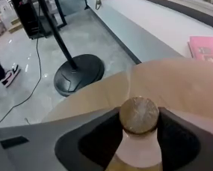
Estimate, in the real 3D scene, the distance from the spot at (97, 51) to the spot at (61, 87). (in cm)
About 47.5 cm, straight-line.
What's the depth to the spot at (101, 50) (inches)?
The spot at (101, 50) sits about 43.5 in away.
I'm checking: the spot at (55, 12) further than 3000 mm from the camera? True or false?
false
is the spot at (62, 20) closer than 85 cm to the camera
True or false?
false
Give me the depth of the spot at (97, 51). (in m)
Approximately 1.118 m.
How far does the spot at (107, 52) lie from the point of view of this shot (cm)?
Estimated at 106.8 cm.
